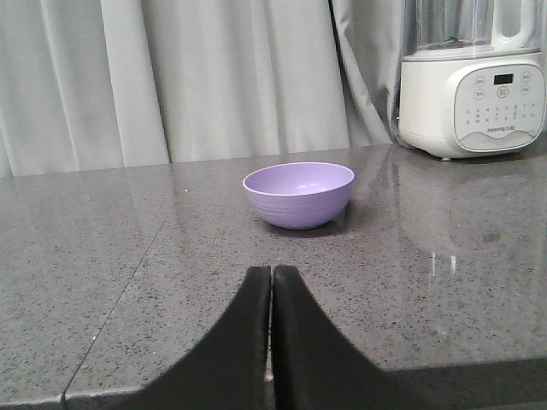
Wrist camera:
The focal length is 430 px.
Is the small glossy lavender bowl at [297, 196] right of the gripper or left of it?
Right.
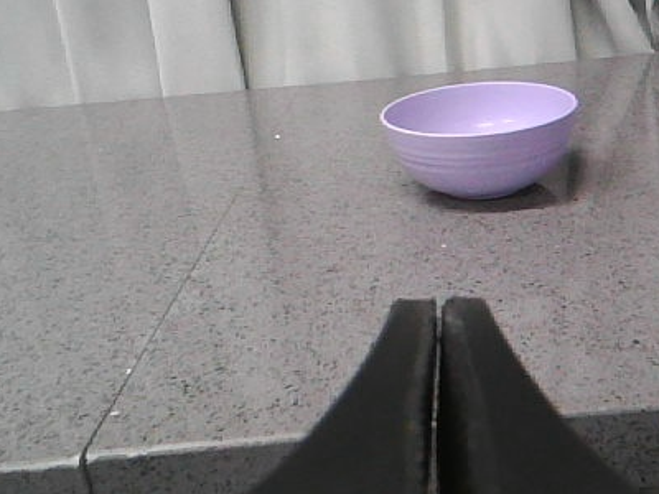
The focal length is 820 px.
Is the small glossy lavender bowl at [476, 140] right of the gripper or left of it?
Right.
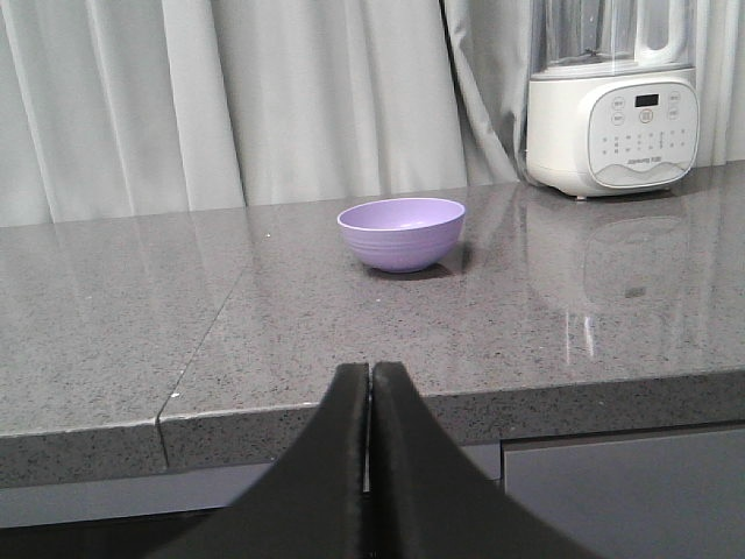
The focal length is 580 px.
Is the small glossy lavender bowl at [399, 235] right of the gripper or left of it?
Right.
